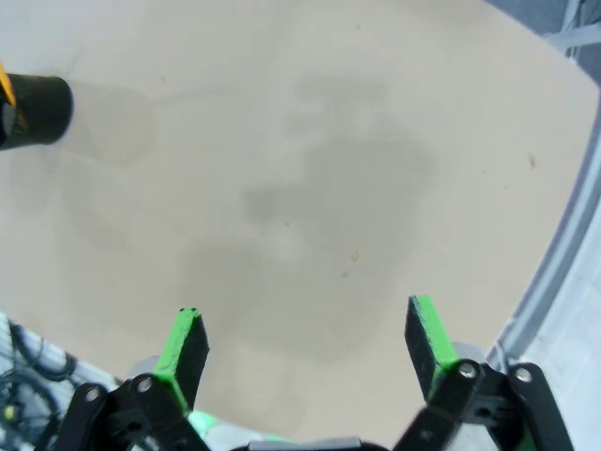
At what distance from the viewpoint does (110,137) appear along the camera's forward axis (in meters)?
0.334

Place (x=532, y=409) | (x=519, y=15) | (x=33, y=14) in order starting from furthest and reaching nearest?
(x=519, y=15) > (x=33, y=14) > (x=532, y=409)

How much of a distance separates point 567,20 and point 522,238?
1501 millimetres

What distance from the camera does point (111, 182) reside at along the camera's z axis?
1.135 feet

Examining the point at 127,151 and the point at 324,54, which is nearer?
the point at 324,54

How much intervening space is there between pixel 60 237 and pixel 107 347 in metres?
0.153

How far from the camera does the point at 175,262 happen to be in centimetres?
36.7

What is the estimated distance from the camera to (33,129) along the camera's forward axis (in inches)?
10.73

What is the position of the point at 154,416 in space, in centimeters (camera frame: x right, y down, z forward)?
(-3.8, 4.9, 7.8)

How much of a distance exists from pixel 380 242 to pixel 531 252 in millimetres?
190

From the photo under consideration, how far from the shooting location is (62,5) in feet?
0.958

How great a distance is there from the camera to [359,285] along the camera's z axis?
1.216 feet

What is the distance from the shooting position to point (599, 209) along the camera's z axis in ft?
3.346

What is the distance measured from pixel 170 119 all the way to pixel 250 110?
81 mm

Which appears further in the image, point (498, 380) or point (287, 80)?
point (287, 80)

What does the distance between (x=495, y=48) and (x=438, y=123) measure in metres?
0.110

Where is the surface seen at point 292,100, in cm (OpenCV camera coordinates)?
(-0.8, -11.8, 32.5)

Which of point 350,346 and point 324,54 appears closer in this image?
point 324,54

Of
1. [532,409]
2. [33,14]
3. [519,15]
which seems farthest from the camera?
[519,15]

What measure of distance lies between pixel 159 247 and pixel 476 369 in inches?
13.52

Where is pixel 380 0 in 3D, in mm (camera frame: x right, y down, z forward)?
(79, -221, 297)

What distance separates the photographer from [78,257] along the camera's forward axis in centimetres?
36.9

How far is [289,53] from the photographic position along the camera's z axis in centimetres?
31.4
